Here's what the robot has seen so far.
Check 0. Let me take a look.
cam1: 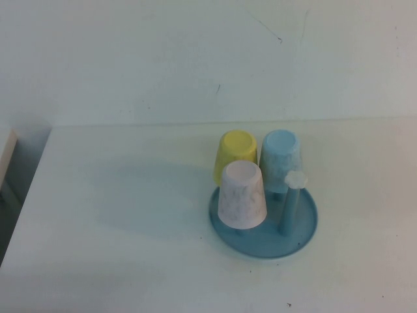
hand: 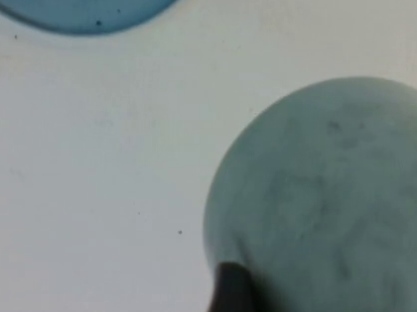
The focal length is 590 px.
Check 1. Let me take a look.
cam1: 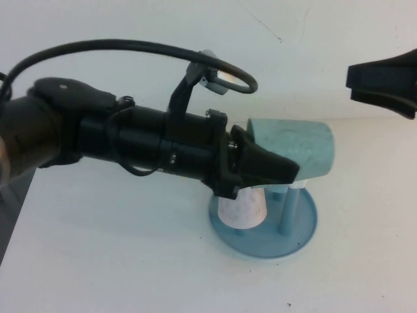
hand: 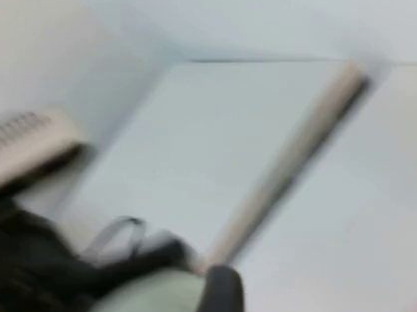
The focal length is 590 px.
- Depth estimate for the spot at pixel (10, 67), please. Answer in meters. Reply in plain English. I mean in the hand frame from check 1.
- It's about 1.184 m away.
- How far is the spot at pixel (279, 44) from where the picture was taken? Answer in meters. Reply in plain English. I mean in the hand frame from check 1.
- 0.881 m from the camera.
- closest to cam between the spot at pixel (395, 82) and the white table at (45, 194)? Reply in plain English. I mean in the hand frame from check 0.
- The white table at (45, 194), by the look of it.
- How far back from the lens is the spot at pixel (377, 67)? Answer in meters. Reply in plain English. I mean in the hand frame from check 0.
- Its depth is about 0.432 m.
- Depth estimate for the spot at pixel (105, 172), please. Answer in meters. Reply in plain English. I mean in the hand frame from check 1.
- The spot at pixel (105, 172) sits about 1.198 m away.
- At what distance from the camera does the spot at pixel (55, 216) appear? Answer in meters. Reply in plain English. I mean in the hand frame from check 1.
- 1.251 m or so.
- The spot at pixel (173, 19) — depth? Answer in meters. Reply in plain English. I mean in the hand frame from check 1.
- I'd estimate 1.037 m.
